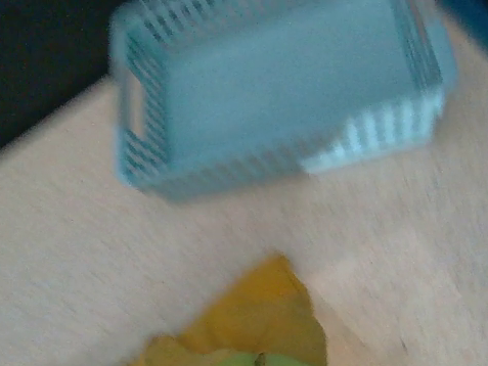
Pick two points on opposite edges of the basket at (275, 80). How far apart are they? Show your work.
True size ≈ 30.4 cm
Edge pixels: (116, 94), (455, 69)
Size in the image = √((455 − 116)² + (94 − 69)²) = 340 px
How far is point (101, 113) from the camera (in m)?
0.517
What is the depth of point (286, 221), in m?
0.389
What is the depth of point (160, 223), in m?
0.437
